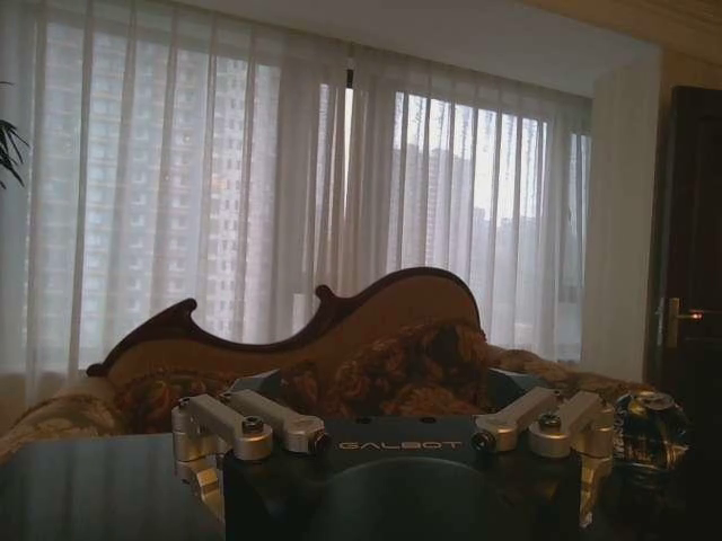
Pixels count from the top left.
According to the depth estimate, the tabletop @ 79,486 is 0.45 meters from the camera.
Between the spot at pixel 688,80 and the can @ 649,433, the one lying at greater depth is the spot at pixel 688,80.
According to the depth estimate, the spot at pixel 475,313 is 2.21 meters from the camera.
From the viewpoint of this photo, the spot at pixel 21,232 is 2.11 meters away.
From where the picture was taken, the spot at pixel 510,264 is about 3.05 meters away.
